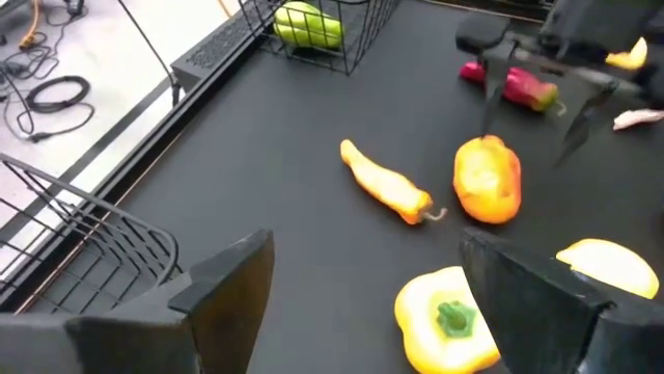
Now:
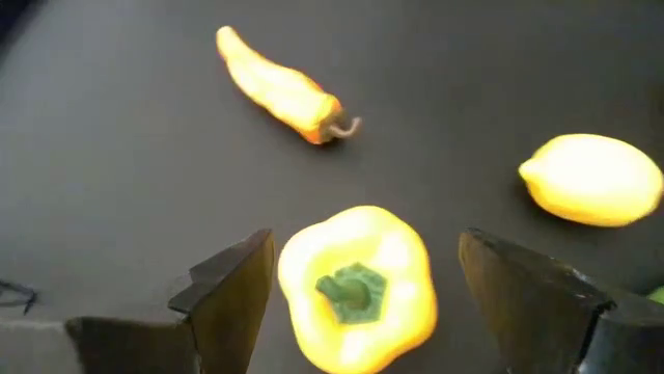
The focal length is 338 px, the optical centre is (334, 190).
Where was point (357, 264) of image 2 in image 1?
[456, 301]
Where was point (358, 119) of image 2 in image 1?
[444, 210]
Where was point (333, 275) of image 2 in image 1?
[442, 306]
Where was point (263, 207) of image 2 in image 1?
[368, 264]
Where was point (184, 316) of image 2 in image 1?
on the gripper
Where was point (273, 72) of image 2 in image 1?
[384, 173]
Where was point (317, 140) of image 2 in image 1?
[413, 221]
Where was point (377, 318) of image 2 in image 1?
[470, 335]
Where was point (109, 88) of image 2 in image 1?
[260, 168]
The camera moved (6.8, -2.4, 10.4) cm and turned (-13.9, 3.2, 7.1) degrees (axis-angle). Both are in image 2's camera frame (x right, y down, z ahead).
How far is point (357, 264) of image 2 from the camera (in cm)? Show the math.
Match in image 1: (456, 301)
Lens distortion: small
Corrected for the turn = (456, 301) rotated by (13.9, -3.2, -7.1) degrees = (437, 201)
Shift in x = 437 - 357 = 80 px
Pixels from centre = 437 - 334 = 103 px
Depth = (focal length × move right - pixels from centre × move ahead) / shift = (338 × 6.8 - 103 × 10.4) / 80 = (2298.4 - 1071.2) / 80 = 1227.2 / 80 = 15.3 cm
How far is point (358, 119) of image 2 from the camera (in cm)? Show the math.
Match in image 1: (444, 210)
Lens distortion: small
Corrected for the turn = (444, 210) rotated by (13.9, -3.2, -7.1) degrees = (422, 115)
Shift in x = 422 - 358 = 64 px
Pixels from centre = 422 - 334 = 88 px
Depth = (focal length × move right - pixels from centre × move ahead) / shift = (338 × 6.8 - 88 × 10.4) / 64 = (2298.4 - 915.2) / 64 = 1383.2 / 64 = 21.6 cm
